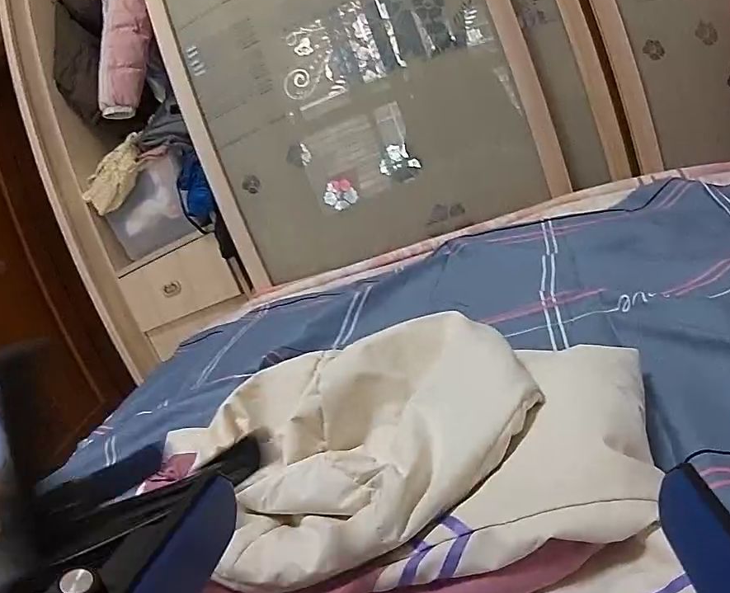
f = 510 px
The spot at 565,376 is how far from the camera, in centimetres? 33.1 centimetres.
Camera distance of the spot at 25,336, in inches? 75.4 inches.
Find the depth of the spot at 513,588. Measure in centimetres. 23.2 centimetres.
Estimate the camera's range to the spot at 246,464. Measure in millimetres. 239 millimetres.
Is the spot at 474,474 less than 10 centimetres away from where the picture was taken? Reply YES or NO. NO.
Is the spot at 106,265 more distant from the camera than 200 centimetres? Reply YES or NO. NO.
